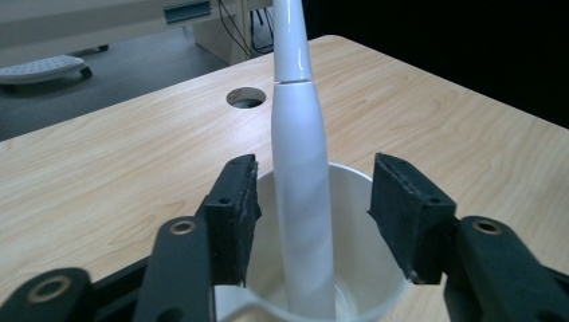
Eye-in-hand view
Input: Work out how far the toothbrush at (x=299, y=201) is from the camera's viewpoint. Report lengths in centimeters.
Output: 11.8
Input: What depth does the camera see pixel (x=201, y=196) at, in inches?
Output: 9.9
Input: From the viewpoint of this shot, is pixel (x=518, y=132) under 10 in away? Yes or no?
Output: No
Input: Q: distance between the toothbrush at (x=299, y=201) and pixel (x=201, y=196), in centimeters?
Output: 15.4
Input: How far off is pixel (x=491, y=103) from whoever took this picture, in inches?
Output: 14.4
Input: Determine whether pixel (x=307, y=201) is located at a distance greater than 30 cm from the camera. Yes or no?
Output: No
